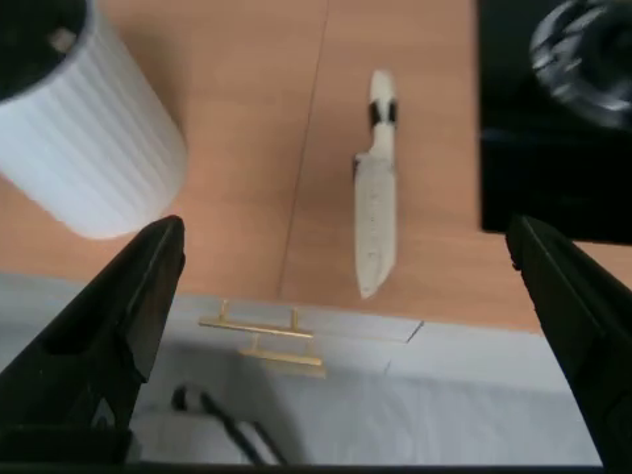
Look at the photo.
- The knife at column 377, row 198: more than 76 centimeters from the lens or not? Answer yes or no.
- no
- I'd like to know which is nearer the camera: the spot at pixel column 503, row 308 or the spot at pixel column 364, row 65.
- Going with the spot at pixel column 503, row 308.
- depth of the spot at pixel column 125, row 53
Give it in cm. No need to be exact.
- Depth: 35 centimeters.
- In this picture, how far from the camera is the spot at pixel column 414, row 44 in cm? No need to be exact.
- Maybe 55 centimeters.
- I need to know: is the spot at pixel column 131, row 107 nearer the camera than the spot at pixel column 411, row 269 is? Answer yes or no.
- yes
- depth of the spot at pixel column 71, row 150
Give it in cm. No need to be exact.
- I'd estimate 32 centimeters.
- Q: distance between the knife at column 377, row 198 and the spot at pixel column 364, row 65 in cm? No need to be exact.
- Straight line: 20 centimeters.
